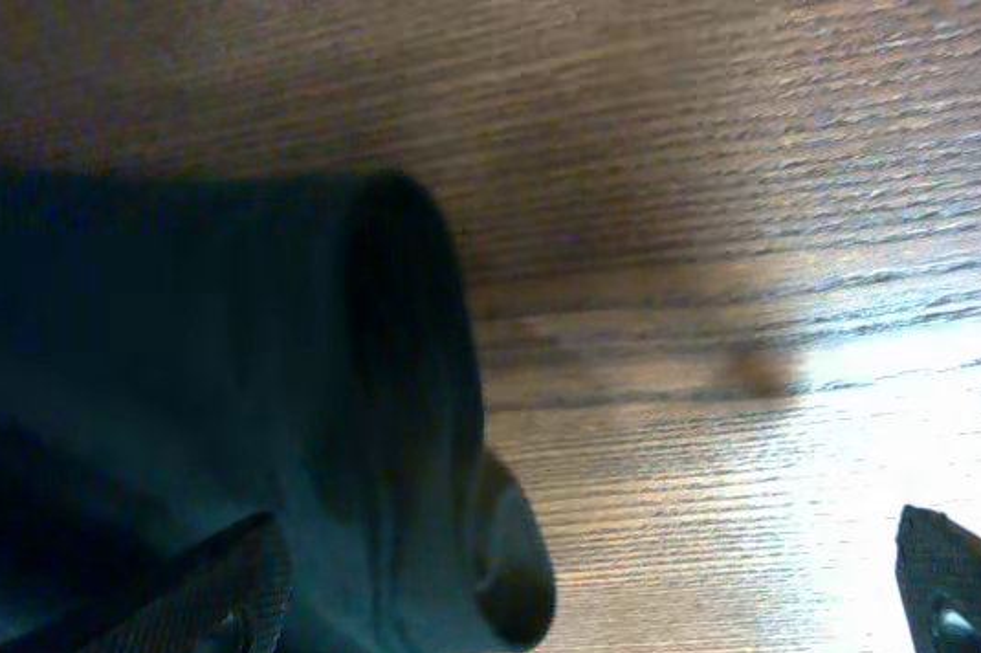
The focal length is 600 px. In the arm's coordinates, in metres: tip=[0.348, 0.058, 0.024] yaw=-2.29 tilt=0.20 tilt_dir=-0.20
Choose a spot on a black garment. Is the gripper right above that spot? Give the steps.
Black garment: pixel (316, 332)
Spot straight below the gripper: (590, 449)
Offset right in the picture ~ -0.052 m
Offset up in the picture ~ 0.028 m
Picture right, in the arm's axes = (cos(yaw), sin(yaw)) = (cos(-2.29), sin(-2.29)) = (-0.659, -0.752)
Picture up, in the arm's axes = (-sin(yaw), cos(yaw)) = (0.752, -0.659)
Move = offset right * picture right + offset up * picture up = -0.052 * (-0.659, -0.752) + 0.028 * (0.752, -0.659) = (0.055, 0.021) m
Target = tip + move = (0.348, 0.058) + (0.055, 0.021) = (0.403, 0.079) m
Distance to move = sqrt(0.055**2 + 0.021**2) = 0.059 m
Lined up (within 0.02 m)? 0.059 >= 0.02, so no
